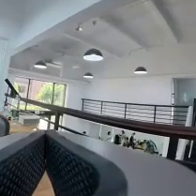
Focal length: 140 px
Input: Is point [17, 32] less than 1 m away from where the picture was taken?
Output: no
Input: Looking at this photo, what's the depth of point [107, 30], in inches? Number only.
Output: 190.6
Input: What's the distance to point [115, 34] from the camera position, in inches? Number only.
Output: 202.2
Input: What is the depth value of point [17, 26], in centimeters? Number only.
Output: 283.0
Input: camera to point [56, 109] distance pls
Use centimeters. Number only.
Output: 176.2
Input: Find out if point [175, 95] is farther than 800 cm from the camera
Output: no
